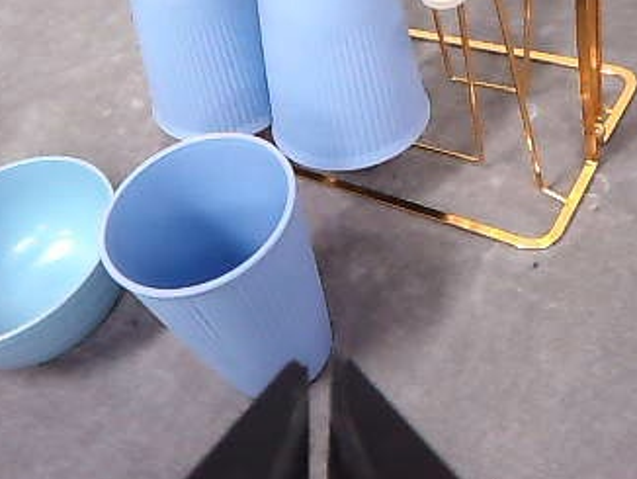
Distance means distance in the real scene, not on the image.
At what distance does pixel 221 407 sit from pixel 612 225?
0.20 m

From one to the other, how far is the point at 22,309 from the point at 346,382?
40.0 cm

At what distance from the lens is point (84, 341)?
0.47 metres

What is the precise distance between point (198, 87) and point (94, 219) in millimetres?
96

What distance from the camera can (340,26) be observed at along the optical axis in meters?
0.38

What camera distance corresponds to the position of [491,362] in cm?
39.5

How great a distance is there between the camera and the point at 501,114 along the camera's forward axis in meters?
0.48

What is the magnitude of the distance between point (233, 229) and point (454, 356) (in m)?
0.12

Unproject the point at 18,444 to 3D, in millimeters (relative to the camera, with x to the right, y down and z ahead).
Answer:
(-145, 99, 436)

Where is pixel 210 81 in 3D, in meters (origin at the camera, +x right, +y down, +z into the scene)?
(-0.055, -0.080, 0.440)

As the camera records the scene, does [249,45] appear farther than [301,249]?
Yes

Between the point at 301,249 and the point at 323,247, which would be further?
the point at 323,247

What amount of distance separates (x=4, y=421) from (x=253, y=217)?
0.557 feet

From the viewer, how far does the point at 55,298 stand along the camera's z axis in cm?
48.0

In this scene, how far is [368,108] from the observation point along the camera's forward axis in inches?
16.23

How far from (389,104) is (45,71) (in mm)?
319

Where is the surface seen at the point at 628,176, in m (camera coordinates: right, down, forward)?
(0.153, -0.031, 0.436)

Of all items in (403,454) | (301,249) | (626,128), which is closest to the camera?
(403,454)

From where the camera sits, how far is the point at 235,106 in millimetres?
453

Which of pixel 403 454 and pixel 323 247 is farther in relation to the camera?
pixel 323 247

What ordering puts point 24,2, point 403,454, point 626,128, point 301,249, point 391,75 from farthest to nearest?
point 24,2, point 626,128, point 391,75, point 301,249, point 403,454

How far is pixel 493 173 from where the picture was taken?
459 millimetres

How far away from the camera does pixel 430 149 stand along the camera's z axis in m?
0.48
